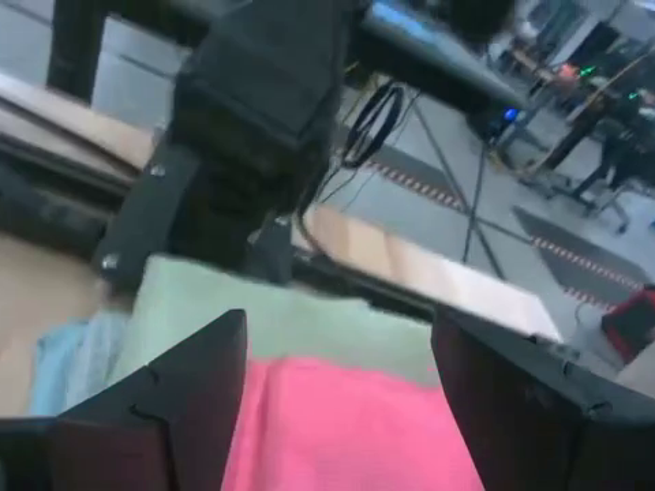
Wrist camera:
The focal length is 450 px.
**The pink towel near (337, 424) — how far ahead of the fingertips along the approach axis (inches)?**
1.8

**Does the direction the gripper faces take it within 1.2 inches of the pink towel near (337, 424)? (Y/N)**
N.

